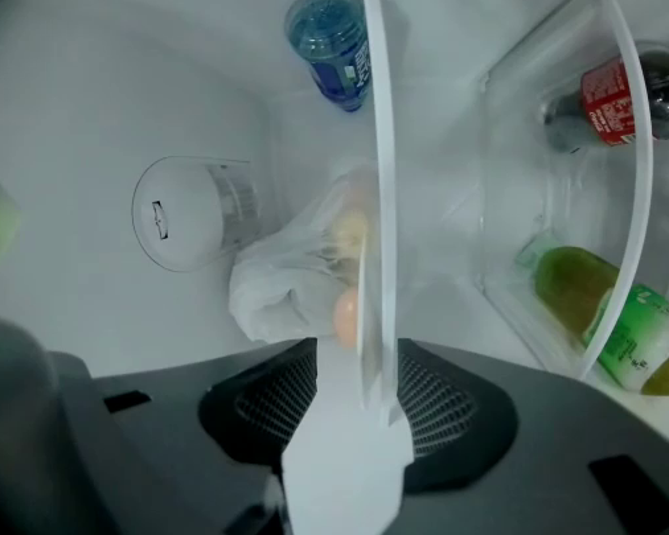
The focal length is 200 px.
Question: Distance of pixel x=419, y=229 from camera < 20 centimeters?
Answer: no

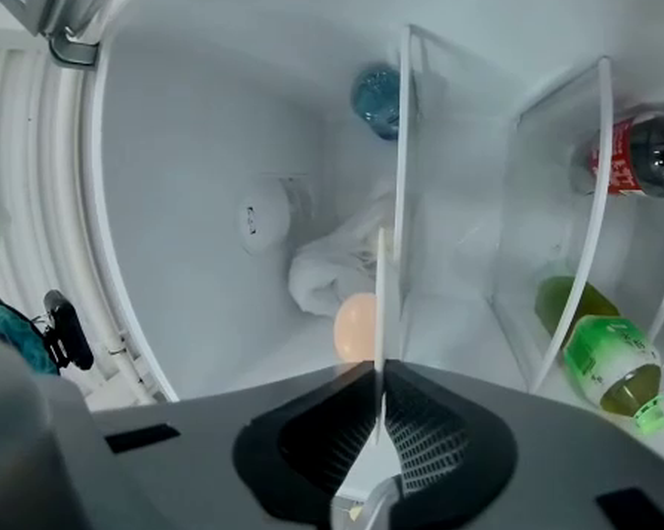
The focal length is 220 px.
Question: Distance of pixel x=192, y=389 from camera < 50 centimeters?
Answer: yes

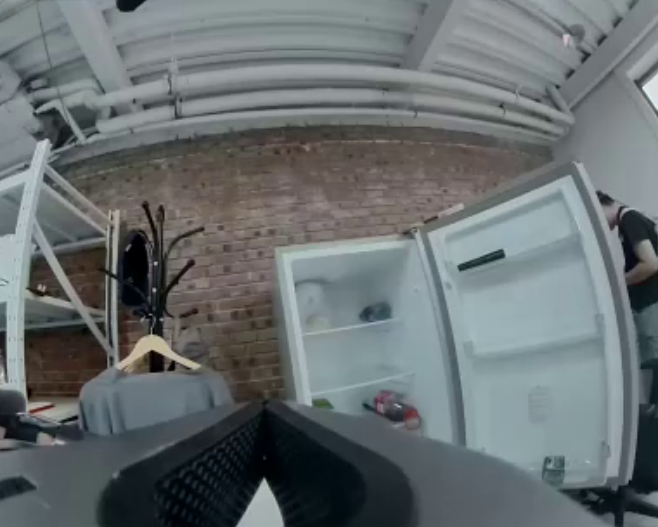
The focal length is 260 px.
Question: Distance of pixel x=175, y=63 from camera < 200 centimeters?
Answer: yes

